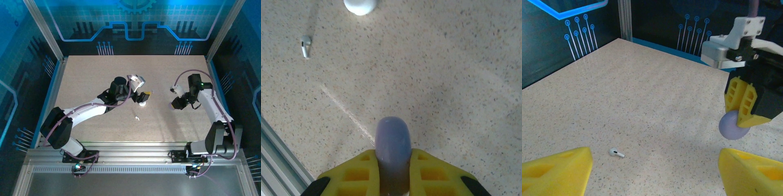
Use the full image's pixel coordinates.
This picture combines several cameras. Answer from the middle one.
[INFO] est. distance the spot at (493, 56) to the smooth lavender pebble-like case at pixel (392, 141) (centimeters): 17.3
[INFO] est. distance the spot at (503, 152) to the spot at (282, 129) (centimeters): 32.9
[INFO] est. distance the spot at (276, 100) to the spot at (391, 122) (centimeters): 26.6
[INFO] est. distance the spot at (511, 118) to the spot at (416, 134) (centimeters): 11.3
